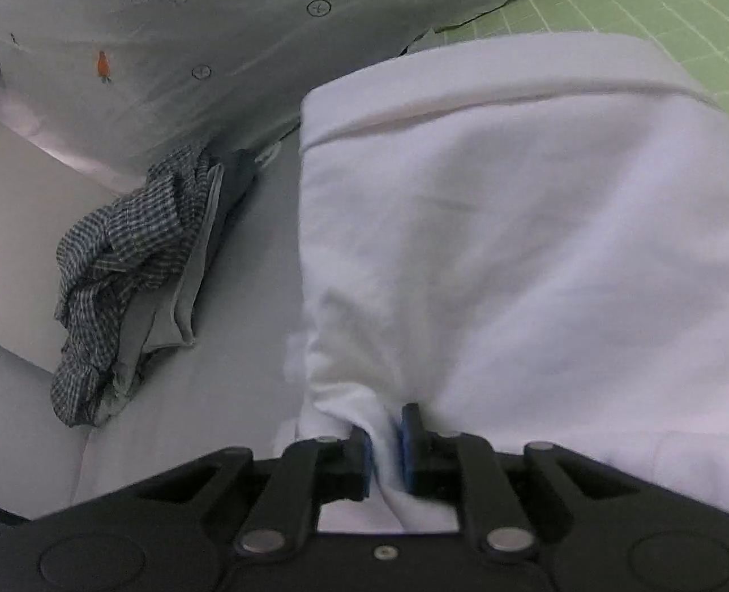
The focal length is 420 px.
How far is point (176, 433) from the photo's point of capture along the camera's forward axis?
0.917 ft

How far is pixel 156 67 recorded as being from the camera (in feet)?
1.50

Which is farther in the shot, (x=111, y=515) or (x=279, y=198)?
(x=279, y=198)

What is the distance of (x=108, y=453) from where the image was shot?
36.6 cm

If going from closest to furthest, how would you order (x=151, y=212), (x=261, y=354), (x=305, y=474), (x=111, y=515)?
(x=111, y=515) → (x=305, y=474) → (x=261, y=354) → (x=151, y=212)

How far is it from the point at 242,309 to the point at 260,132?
35.6 cm

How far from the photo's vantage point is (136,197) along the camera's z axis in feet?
1.29

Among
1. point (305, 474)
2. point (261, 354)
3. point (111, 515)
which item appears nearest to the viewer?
point (111, 515)

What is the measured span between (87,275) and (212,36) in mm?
323

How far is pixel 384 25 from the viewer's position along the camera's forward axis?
42.4 centimetres

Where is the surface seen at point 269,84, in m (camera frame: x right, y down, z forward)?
(-0.129, -0.281, 0.502)

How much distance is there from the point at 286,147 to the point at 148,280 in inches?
9.17

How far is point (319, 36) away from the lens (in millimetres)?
441

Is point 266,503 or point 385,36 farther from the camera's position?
point 385,36

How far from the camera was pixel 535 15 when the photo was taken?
0.31 metres

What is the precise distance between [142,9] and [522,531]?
58.7 cm

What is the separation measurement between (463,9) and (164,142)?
46.7 centimetres

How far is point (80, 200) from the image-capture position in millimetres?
638

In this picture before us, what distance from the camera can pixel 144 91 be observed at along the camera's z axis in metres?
0.49

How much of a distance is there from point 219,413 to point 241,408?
0.084 ft

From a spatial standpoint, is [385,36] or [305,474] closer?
[305,474]

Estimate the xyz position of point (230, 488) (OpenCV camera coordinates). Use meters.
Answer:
(-0.025, 0.035, 0.069)

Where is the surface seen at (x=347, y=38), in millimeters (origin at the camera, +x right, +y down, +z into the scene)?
(-25, -311, 442)
